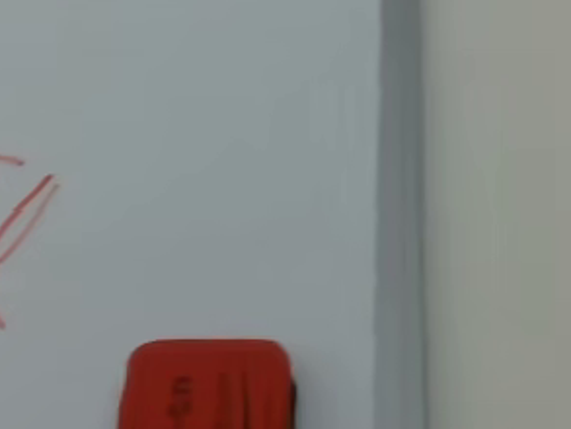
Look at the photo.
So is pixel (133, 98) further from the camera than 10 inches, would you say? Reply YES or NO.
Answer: YES
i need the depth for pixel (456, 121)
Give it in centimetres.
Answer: Roughly 50.0 centimetres from the viewpoint.
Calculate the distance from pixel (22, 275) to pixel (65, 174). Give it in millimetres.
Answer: They're about 52 millimetres apart.
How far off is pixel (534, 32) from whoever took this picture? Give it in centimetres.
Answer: About 53.2 centimetres from the camera.
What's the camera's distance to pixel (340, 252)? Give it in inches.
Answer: The depth is 18.1 inches.
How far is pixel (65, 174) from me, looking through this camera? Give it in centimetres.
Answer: That's 49.7 centimetres.
